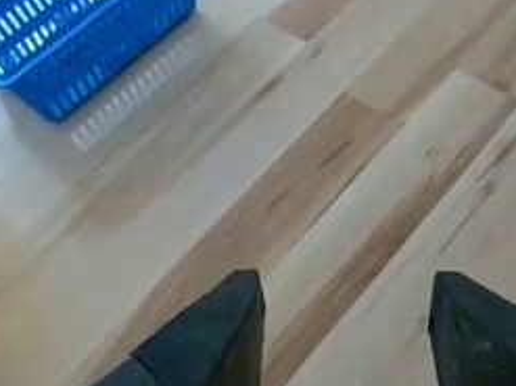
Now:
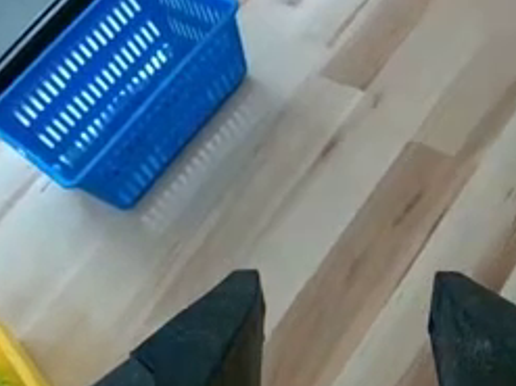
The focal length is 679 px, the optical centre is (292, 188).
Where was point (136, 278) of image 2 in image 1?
[58, 189]
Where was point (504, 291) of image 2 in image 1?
[412, 239]
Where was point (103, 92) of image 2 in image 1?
[46, 5]
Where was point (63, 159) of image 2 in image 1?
out of view
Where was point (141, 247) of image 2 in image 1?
[66, 160]
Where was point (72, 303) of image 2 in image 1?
out of view
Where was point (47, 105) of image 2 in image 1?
out of view
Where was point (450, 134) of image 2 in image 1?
[382, 91]
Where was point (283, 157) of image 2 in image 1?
[219, 92]
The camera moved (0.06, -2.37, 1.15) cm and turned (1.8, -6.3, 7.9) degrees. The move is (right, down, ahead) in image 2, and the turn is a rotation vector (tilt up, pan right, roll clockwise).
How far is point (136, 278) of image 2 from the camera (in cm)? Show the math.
In image 1: (58, 189)
Lens distortion: small
Without the rotation = (58, 189) rotated by (-1.8, 6.3, -7.9) degrees = (142, 236)
Parallax in y = 236 - 278 = -42 px
Pixels from centre = 236 - 188 = 48 px
Depth = (focal length × move down - pixels from centre × move ahead) / parallax = (679 × (-2.37) - 48 × 1.15) / (-42) = (-1609.23 - 55.2) / (-42) = -1664.43 / (-42) = 39.6 cm
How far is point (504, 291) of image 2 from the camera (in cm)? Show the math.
In image 1: (412, 239)
Lens distortion: small
Without the rotation = (412, 239) rotated by (-1.8, 6.3, -7.9) degrees = (499, 239)
Parallax in y = 239 - 291 = -52 px
Pixels from centre = 239 - 188 = 51 px
Depth = (focal length × move down - pixels from centre × move ahead) / parallax = (679 × (-2.37) - 51 × 1.15) / (-52) = (-1609.23 - 58.65) / (-52) = -1667.88 / (-52) = 32.1 cm
